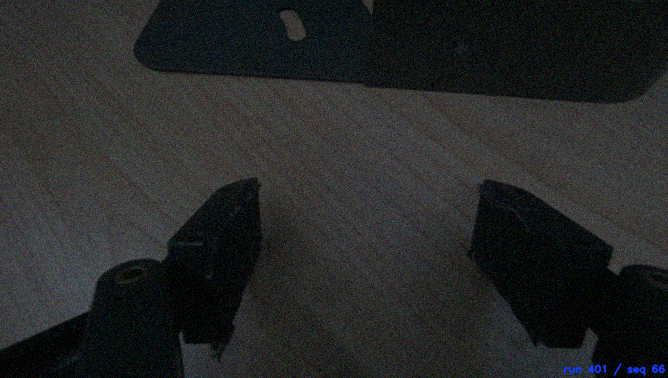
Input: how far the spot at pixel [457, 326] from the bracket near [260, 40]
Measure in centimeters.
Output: 13.6
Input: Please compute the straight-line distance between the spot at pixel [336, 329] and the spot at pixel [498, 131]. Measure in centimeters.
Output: 9.3
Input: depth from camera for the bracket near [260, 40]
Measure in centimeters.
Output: 15.2
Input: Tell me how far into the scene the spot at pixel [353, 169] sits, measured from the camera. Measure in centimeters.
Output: 12.0
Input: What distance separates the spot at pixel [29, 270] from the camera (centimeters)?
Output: 10.3
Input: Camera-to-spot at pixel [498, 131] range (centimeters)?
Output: 12.8
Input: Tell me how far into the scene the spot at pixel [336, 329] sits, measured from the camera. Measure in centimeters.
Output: 9.4
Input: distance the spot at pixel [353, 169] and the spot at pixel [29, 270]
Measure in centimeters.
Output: 10.5
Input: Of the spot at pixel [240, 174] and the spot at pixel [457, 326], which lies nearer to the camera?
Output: spot at pixel [457, 326]
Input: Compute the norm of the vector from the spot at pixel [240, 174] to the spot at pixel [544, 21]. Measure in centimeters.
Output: 11.4
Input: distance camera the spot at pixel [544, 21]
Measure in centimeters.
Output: 11.2
